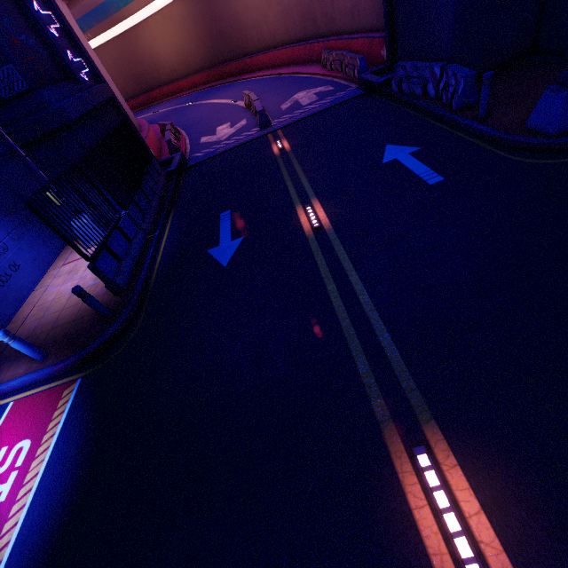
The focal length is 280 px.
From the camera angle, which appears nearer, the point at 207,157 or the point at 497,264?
the point at 497,264

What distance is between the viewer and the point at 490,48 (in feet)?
31.0

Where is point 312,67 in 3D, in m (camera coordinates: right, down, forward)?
(2.11, -15.89, 20.80)

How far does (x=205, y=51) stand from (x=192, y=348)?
39.1m

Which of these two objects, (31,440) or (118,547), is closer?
(118,547)

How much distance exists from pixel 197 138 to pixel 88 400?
1666 cm

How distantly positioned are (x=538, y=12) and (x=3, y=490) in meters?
18.2

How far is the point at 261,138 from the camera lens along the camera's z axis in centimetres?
1354

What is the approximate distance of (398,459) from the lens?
11.1 feet

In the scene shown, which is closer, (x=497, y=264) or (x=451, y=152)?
(x=497, y=264)

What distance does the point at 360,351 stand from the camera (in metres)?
4.48

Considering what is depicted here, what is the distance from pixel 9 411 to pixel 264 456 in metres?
6.17

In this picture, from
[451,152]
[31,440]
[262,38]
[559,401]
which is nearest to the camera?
[559,401]

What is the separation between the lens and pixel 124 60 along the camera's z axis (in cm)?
3791

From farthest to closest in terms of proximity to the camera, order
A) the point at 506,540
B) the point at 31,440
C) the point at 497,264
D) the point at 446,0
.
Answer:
the point at 446,0 → the point at 31,440 → the point at 497,264 → the point at 506,540

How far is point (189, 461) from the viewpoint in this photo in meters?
4.17

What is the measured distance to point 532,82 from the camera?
27.1 feet

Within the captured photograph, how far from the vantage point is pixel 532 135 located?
6.55m

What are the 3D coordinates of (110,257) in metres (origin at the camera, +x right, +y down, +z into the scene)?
(-4.66, -0.70, 7.63)

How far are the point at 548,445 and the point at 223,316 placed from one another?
5216 mm

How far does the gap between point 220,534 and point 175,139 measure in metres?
18.7

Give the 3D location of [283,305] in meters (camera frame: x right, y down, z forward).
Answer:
(-0.01, 0.44, 5.69)

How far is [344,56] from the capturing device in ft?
51.5
